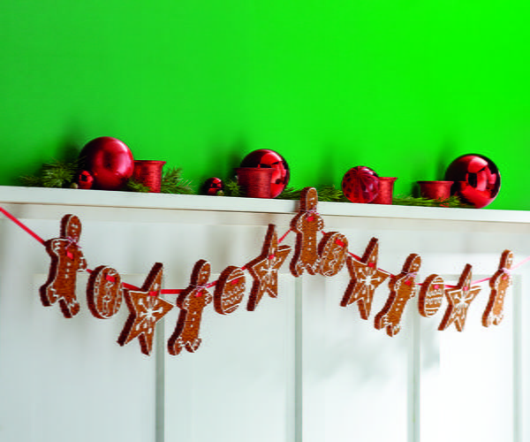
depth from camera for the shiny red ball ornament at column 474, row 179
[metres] 1.64
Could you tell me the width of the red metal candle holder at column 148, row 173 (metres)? 0.05
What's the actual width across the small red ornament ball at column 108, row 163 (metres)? 0.07
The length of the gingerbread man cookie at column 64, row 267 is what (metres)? 0.13
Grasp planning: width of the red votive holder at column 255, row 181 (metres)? 0.06
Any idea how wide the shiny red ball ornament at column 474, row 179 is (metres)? 0.08
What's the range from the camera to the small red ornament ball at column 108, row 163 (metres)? 1.33
